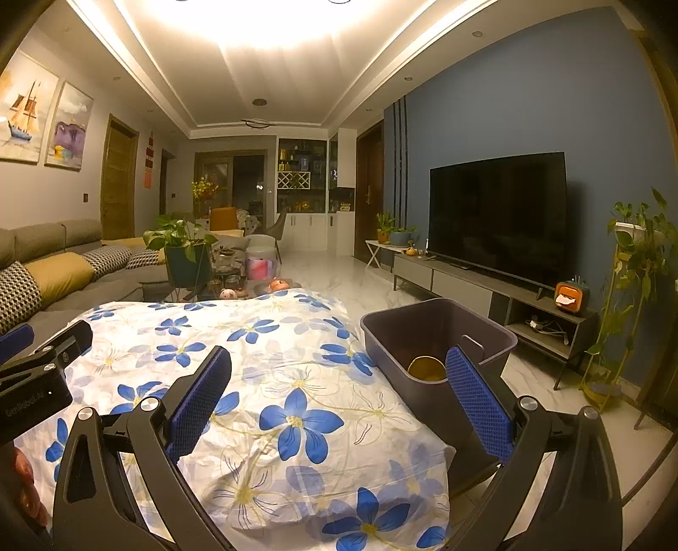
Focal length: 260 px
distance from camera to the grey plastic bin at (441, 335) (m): 0.56
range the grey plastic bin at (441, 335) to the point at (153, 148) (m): 4.73
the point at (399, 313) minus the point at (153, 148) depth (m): -2.60
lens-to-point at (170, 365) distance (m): 0.35
